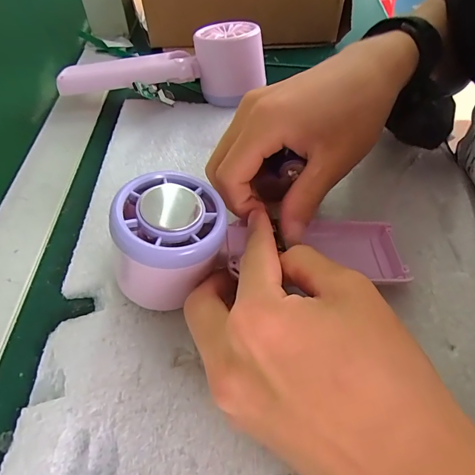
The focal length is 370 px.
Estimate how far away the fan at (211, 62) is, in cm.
30.8
